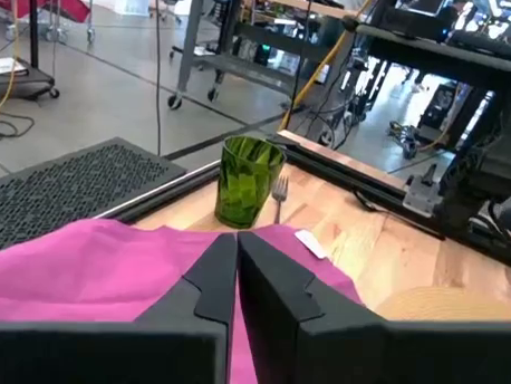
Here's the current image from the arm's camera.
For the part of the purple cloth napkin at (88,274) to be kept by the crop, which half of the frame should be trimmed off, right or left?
right
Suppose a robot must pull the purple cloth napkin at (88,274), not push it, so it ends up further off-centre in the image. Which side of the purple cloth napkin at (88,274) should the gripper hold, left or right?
left
